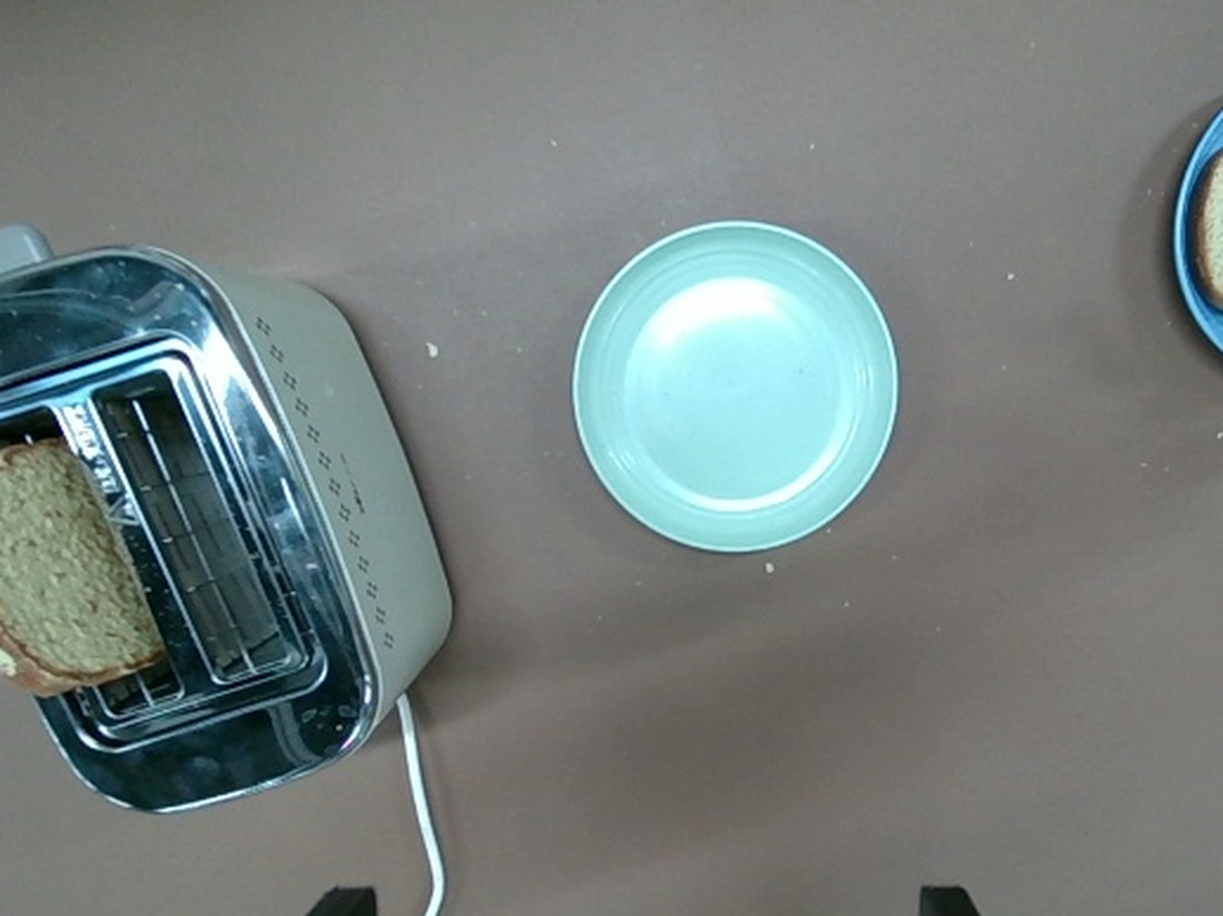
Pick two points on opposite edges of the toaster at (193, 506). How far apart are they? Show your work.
Real size ≈ 24.4 cm
Endpoints: (97, 250), (295, 775)
Size in the image = √((295 − 97)² + (775 − 250)²) = 561 px
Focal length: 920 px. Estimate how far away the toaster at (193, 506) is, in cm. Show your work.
Depth = focal length × real size / size in the image = 920 × 24.4 / 561 = 40.0 cm
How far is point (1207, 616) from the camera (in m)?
0.631
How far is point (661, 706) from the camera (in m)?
0.623
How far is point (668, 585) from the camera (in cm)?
60.7
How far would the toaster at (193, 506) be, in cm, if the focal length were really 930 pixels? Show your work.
Depth = focal length × real size / size in the image = 930 × 24.4 / 561 = 40.4 cm
